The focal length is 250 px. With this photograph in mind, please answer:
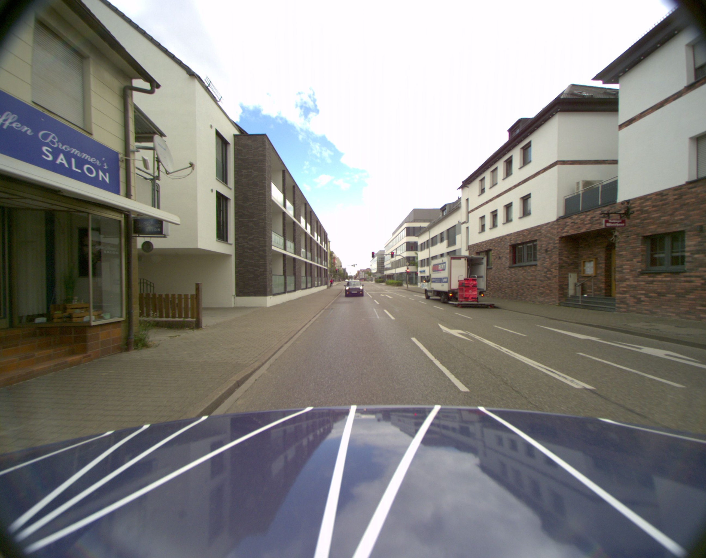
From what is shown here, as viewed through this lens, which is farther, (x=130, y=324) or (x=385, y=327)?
(x=385, y=327)

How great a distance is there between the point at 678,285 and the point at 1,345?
16.1m

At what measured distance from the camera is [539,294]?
44.3 feet

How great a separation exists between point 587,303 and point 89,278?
1705cm

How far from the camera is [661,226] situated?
27.0ft

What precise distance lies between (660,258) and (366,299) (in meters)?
15.5

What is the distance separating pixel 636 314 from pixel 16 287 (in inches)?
658

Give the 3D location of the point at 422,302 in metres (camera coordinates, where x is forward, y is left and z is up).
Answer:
(17.16, -4.70, -1.45)

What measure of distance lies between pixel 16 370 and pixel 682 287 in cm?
1566

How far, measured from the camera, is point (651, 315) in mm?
8510

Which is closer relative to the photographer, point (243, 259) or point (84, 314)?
point (84, 314)

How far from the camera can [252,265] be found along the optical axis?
1332 cm

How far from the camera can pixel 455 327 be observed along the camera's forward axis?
27.2 ft

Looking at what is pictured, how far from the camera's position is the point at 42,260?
4.59 metres

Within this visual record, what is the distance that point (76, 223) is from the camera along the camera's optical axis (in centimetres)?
451

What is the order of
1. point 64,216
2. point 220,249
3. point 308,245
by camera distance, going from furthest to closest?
point 308,245
point 220,249
point 64,216

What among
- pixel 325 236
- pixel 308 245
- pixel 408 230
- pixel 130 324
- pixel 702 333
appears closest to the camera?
pixel 130 324

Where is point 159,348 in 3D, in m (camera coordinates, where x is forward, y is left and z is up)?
(5.90, 4.65, -1.59)

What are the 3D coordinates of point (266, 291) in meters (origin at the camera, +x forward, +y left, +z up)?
(13.36, 4.72, -0.51)

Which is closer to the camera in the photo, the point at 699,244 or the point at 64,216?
the point at 64,216

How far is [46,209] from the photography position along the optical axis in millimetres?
3743

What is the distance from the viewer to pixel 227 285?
1316cm

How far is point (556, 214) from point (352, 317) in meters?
11.4
